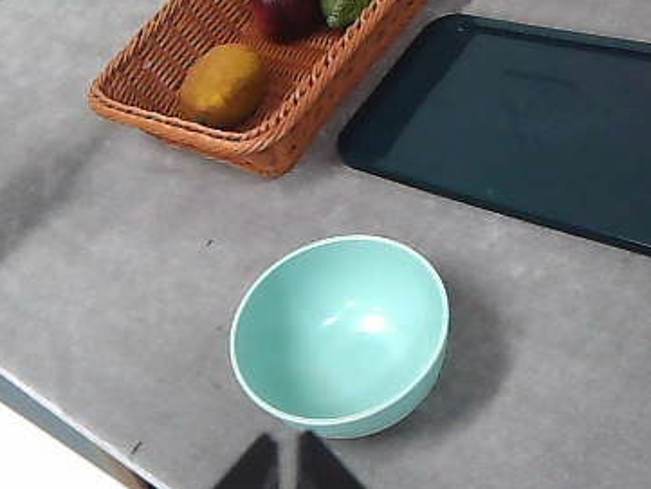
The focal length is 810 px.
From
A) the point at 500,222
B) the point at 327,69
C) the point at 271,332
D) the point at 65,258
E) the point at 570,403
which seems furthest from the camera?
the point at 65,258

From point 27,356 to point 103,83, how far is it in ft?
0.728

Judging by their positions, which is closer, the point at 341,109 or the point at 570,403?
the point at 570,403

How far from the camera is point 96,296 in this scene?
569 millimetres

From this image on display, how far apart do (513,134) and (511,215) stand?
0.068m

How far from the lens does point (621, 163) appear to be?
512 mm

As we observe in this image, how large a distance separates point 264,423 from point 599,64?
1.096ft

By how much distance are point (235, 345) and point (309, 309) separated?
0.196 feet

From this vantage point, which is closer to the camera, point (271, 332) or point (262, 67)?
point (271, 332)

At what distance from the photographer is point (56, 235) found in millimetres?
622

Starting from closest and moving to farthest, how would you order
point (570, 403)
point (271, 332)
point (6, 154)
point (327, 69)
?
point (570, 403) → point (271, 332) → point (327, 69) → point (6, 154)

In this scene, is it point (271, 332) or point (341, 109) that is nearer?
point (271, 332)

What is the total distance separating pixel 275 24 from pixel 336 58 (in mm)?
117

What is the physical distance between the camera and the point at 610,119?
21.12 inches

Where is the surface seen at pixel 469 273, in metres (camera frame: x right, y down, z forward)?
(0.087, 0.018, 0.497)

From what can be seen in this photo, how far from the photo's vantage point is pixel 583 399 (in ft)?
1.402

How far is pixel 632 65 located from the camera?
562 millimetres

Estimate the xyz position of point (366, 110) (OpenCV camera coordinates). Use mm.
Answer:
(31, -99, 608)

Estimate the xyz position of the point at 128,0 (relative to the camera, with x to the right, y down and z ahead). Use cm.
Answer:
(-19.8, -24.5, 81.8)

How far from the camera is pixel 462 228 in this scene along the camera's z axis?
20.47 inches

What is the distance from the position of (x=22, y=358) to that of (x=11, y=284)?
75 mm

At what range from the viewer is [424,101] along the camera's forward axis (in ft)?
1.956

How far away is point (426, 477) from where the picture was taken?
0.424 meters
